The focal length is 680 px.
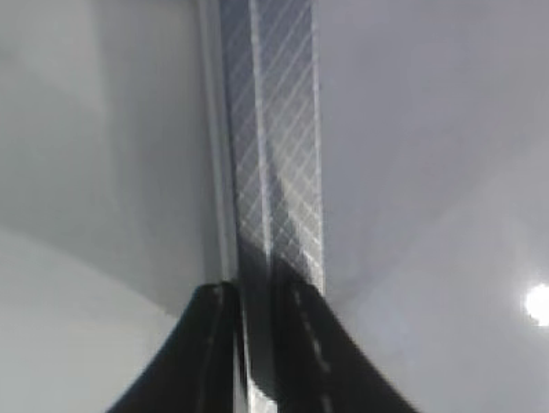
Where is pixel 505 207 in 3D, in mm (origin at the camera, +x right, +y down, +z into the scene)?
(49, 0, 146)

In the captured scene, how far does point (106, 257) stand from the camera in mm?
128

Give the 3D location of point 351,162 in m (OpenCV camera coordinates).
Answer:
(0.015, -0.009, 0.131)

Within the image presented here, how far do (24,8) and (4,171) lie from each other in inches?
1.10

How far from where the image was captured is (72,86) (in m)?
0.114

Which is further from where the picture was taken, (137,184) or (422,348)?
(422,348)

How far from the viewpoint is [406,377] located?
156mm

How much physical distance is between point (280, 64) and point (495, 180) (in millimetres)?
55

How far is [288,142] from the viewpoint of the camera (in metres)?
0.124

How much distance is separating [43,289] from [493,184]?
0.092 m

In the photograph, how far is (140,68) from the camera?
0.384 ft

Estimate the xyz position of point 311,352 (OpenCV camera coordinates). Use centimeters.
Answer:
(0.5, 2.0, 9.4)

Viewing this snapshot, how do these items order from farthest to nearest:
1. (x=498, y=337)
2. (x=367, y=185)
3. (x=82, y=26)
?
(x=498, y=337) → (x=367, y=185) → (x=82, y=26)

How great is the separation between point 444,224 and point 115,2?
8.0 centimetres

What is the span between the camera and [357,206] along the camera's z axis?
5.30 inches

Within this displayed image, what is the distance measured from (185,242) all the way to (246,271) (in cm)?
1.4

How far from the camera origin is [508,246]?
0.150 meters

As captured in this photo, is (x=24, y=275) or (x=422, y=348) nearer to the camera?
(x=24, y=275)

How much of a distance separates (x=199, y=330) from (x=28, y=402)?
0.178 feet

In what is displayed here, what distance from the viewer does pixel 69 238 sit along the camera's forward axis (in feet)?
0.406

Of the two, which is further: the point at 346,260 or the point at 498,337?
the point at 498,337

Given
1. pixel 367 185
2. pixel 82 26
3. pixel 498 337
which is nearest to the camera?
pixel 82 26

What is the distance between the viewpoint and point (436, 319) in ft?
0.498
